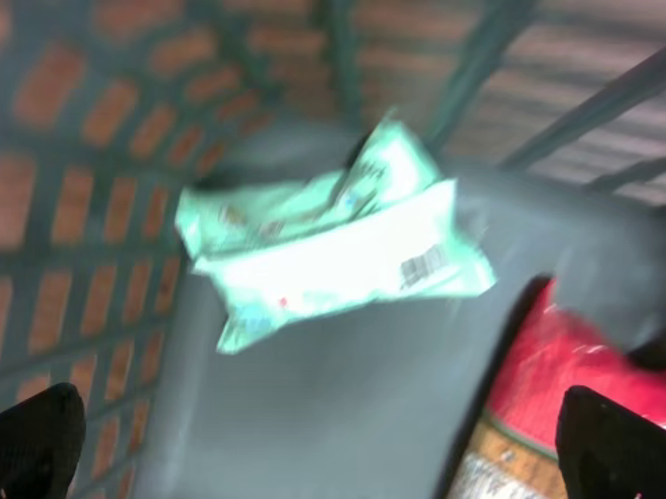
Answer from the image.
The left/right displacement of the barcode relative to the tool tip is 1.7 inches to the right.
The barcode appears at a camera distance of 7.2 inches.
